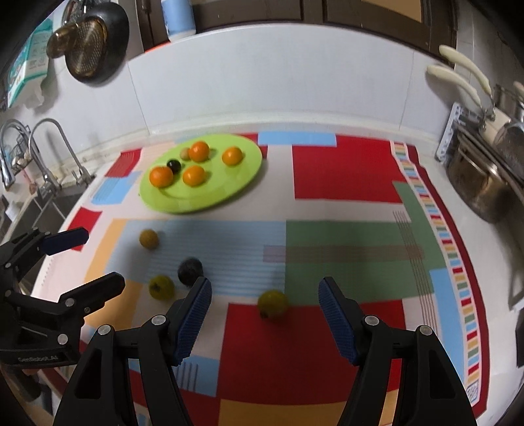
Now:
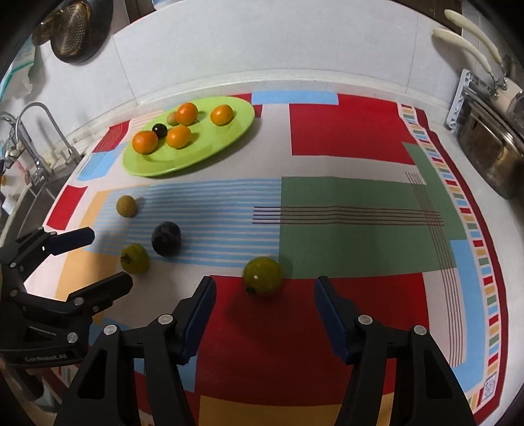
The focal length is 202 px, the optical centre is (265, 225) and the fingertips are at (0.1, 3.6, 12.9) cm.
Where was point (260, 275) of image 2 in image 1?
[270, 303]
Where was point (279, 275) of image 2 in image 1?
[286, 304]
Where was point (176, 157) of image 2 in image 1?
[190, 194]
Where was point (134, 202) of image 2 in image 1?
[156, 236]
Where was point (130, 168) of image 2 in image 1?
[146, 200]
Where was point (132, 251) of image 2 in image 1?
[160, 280]
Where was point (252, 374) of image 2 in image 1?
[264, 379]
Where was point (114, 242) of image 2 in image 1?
[137, 270]
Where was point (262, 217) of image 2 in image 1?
[271, 256]
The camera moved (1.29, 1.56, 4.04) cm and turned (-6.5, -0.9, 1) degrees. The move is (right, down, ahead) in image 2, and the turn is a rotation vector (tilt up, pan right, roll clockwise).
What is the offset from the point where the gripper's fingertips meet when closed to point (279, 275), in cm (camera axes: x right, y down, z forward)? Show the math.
In image 1: (286, 304)
Lens distortion: too large to triangulate
Depth ≈ 13.3 cm
Right of the camera = (x − centre x) × depth ÷ focal length = (279 − 265) × 13.3 ÷ 202 = 0.9 cm
Down from the camera = (y − centre y) × depth ÷ focal length = (275 − 225) × 13.3 ÷ 202 = 3.3 cm
From the fingertips = (right, down, depth) − fingertips = (0.9, 3.3, 13.3) − (0.1, 3.6, 12.9) = (0.8, -0.3, 0.4) cm
Between the fingers? yes
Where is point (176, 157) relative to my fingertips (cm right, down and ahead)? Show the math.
In image 1: (190, 194)
Lens distortion: too large to triangulate
Depth ≈ 24.3 cm
Right of the camera ≈ -12.0 cm
Down from the camera ≈ -9.2 cm
From the fingertips = (right, down, depth) − fingertips = (-12.0, -9.2, 24.3) − (0.1, 3.6, 12.9) = (-12.1, -12.8, 11.4) cm
Between the fingers? no
